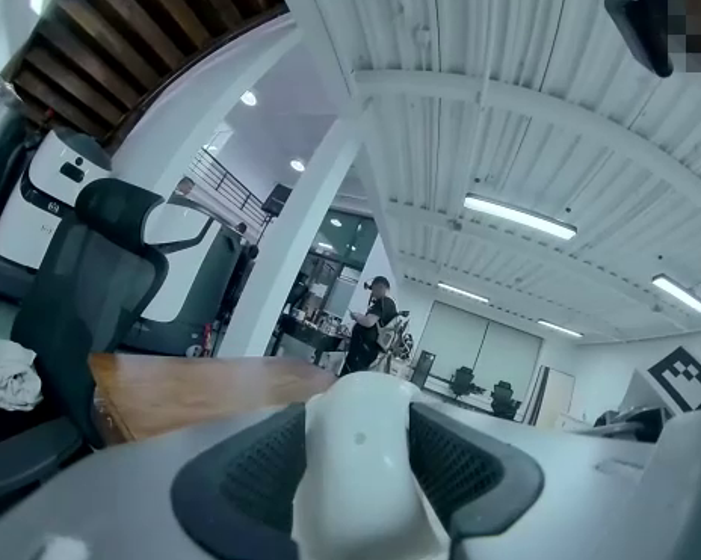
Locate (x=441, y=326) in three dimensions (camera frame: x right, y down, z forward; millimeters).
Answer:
(2309, 1172, 5416)

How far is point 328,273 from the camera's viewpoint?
7.382 m

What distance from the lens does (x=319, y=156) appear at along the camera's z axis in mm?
1759

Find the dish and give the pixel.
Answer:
(360, 471)

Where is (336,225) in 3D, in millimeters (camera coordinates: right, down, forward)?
(-490, -1851, 7655)

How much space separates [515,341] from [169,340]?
6.528 meters

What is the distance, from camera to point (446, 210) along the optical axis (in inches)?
116.44

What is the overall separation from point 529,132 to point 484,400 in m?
5.706

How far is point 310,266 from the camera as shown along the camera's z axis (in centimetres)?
758.4

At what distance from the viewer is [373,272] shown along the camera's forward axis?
22.203 ft

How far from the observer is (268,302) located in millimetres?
1506

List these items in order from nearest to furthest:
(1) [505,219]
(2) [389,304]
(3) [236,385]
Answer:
(3) [236,385] → (2) [389,304] → (1) [505,219]

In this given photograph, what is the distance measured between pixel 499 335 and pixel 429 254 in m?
2.900

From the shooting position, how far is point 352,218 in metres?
7.551

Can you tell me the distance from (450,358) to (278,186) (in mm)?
5223

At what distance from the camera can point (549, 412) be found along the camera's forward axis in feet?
13.738

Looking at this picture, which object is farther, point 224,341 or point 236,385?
point 224,341

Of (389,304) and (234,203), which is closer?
(389,304)
